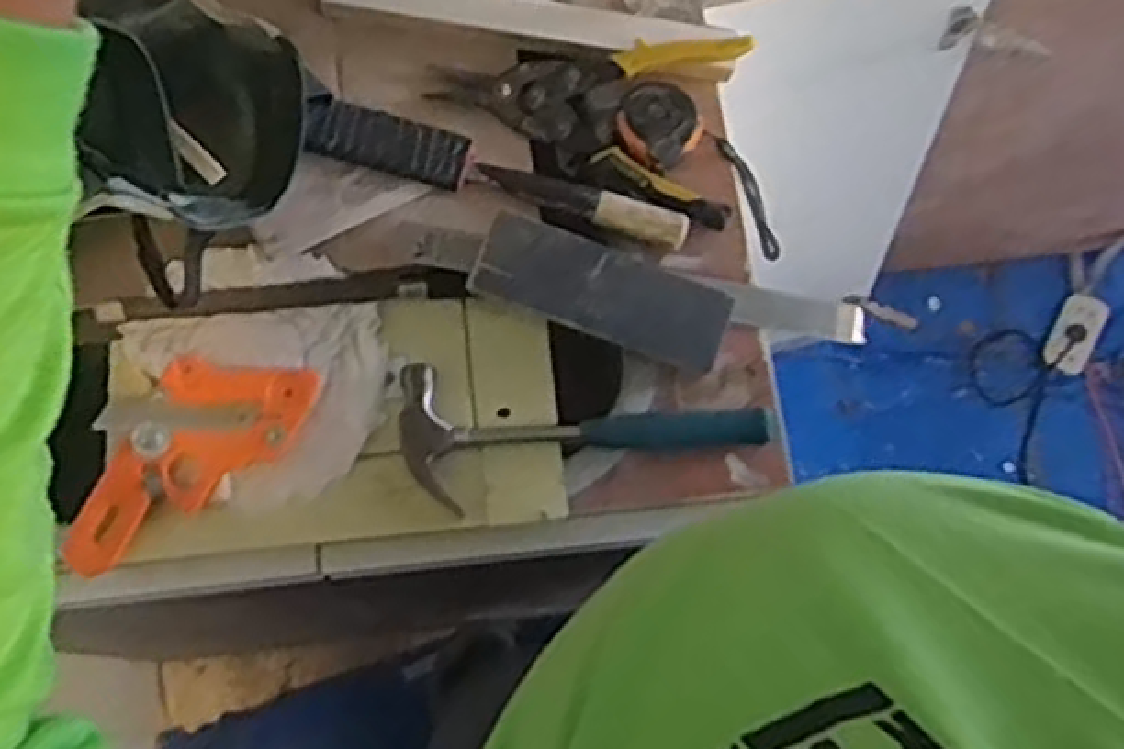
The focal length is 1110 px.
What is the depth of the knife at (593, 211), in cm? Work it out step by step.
Edges: (471, 168), (688, 237)
Actual size parallel to the image plane: about 16.4 cm
Size in the image = sqrt((688 - 471)^2 + (237 - 168)^2) = 228 px
Distance = focal length * actual size / size in the image = 1110 * 16.4 / 228 = 79.8 cm
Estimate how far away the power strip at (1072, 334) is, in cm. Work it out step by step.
Edges: (1092, 295), (1055, 371)
Actual size parallel to the image plane: about 13.2 cm
Size in the image = sqrt((1092 - 1055)^2 + (371 - 295)^2) = 85 px
Distance = focal length * actual size / size in the image = 1110 * 13.2 / 85 = 172.4 cm
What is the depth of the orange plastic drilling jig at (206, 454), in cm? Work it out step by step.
Edges: (60, 552), (321, 377)
Actual size parallel to the image plane: about 21.1 cm
Size in the image = sqrt((321 - 60)^2 + (552 - 377)^2) = 314 px
Distance = focal length * actual size / size in the image = 1110 * 21.1 / 314 = 74.6 cm
